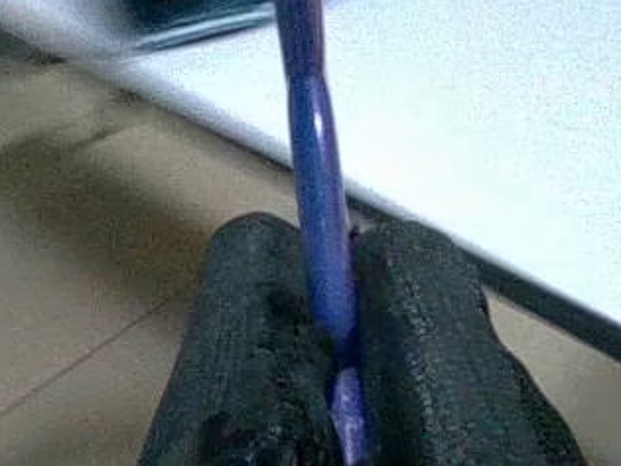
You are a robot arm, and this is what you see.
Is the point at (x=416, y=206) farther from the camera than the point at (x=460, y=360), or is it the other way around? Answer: the point at (x=416, y=206)
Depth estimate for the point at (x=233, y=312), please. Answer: approx. 7.3 cm
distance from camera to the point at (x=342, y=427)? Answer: approx. 7.1 cm
